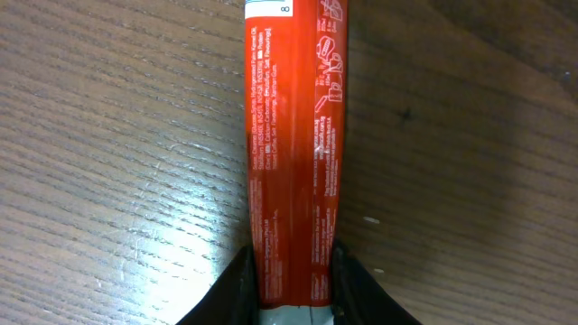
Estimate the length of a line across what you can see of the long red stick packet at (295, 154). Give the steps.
True size ~ 2.7 cm
Opposite edges: (247, 154), (341, 154)
Size in the image = 341 - 247 = 94 px
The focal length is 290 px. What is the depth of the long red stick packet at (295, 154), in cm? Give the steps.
Depth = focal length * true size / size in the image = 290 * 2.7 / 94 = 8.3 cm
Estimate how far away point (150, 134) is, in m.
0.10
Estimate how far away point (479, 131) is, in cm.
9.3
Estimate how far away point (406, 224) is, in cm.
9.6
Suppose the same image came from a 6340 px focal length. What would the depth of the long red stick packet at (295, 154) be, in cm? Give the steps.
Depth = focal length * true size / size in the image = 6340 * 2.7 / 94 = 182.1 cm
